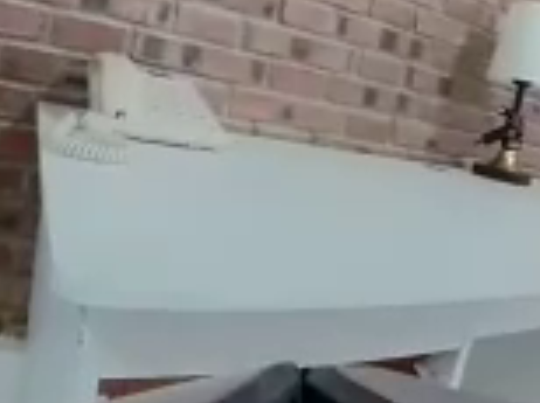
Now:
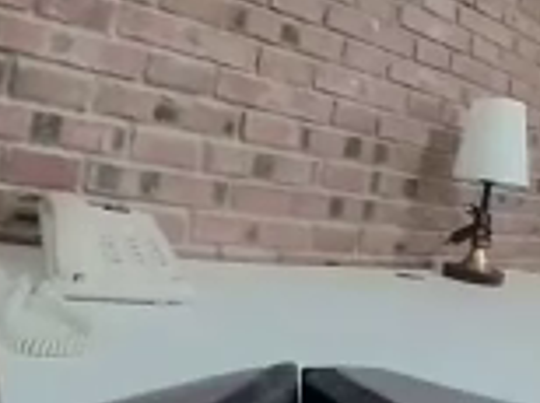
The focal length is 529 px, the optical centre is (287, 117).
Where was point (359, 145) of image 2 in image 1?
[395, 38]
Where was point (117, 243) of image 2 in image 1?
[158, 97]
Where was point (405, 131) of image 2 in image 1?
[441, 29]
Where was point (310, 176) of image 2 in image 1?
[345, 64]
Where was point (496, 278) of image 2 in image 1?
[524, 179]
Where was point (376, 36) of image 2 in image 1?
out of view
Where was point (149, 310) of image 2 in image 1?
[184, 151]
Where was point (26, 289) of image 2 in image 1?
[72, 121]
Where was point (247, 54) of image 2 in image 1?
out of view
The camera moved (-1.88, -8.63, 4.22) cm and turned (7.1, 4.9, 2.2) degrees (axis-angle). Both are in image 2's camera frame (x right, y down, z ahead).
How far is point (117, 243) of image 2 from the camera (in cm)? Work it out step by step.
Same point in image 1: (158, 97)
Lens distortion: too large to triangulate
Depth: about 60.3 cm
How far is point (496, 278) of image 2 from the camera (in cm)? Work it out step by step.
Same point in image 1: (524, 179)
Lens distortion: too large to triangulate
Depth: about 100.6 cm
